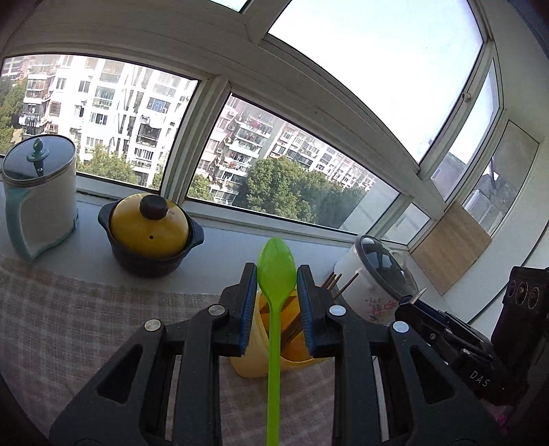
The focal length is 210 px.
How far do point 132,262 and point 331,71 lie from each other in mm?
577

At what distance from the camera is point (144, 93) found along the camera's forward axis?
0.31 metres

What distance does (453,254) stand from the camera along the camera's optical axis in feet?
3.51

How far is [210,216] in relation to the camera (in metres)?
0.53

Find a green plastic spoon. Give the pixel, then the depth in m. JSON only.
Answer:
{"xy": [275, 270], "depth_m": 0.120}

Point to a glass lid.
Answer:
(54, 161)

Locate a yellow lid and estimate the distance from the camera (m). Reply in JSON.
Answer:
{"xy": [148, 234], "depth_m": 0.281}

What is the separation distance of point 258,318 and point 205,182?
15.07 inches

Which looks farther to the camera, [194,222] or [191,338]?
[194,222]

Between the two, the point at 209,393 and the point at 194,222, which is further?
the point at 194,222

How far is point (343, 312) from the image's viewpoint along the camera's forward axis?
0.252ft

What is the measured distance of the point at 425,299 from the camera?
0.89 m

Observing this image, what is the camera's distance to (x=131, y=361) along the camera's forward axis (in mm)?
49

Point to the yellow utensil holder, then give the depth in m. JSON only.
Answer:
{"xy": [252, 353], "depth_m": 0.226}

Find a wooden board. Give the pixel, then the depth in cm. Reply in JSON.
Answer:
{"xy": [448, 246], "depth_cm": 110.7}

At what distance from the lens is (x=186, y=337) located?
0.203ft

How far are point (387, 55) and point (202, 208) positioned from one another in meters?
0.68

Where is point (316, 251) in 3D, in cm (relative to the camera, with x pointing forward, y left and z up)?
(69.9, -13.9, -11.8)

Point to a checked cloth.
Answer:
(69, 315)

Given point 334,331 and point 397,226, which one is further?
point 397,226

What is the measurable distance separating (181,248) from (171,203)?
0.09 m

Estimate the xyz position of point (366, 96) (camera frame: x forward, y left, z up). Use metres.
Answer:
(0.494, -0.261, 0.341)

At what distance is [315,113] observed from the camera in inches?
16.11
